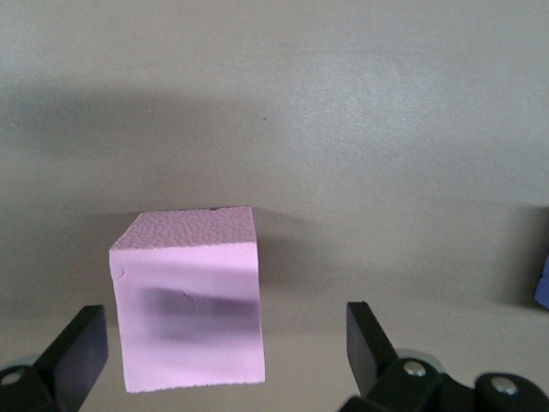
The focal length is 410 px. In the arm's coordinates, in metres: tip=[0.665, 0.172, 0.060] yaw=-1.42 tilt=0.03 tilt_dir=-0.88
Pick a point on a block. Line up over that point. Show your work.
Block: pixel (183, 266)
Spot straight below the gripper: (228, 308)
Offset right in the image ≈ -0.017 m
Offset up in the image ≈ 0.021 m
Image right, in the arm's axes = (cos(yaw), sin(yaw)) = (cos(-1.42), sin(-1.42)) = (0.150, -0.989)
Image up, in the arm's axes = (-sin(yaw), cos(yaw)) = (0.989, 0.150)
Move = offset right × image right + offset up × image up = -0.017 × (0.150, -0.989) + 0.021 × (0.989, 0.150) = (0.018, 0.020) m
Goal = tip + move = (0.665, 0.172) + (0.018, 0.020) = (0.683, 0.192) m
Length of the move = √(0.018² + 0.020²) = 0.027 m
Lined up already (within 0.02 m)? 0.027 ≥ 0.02, so no
